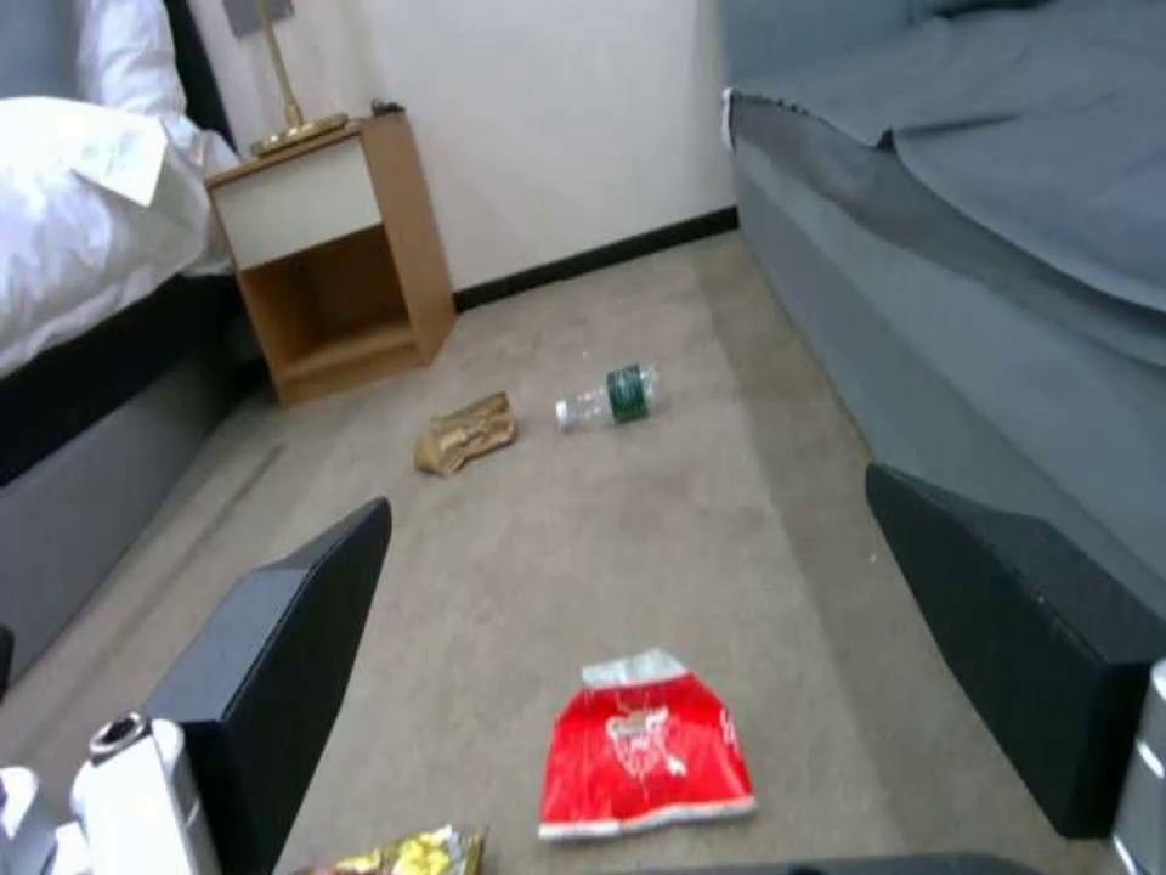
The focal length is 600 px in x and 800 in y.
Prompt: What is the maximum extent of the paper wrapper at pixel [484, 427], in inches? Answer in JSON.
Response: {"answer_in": 7.0}

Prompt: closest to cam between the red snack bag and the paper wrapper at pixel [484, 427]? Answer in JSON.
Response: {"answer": "red snack bag"}

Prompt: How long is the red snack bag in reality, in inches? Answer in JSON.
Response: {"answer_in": 6.0}

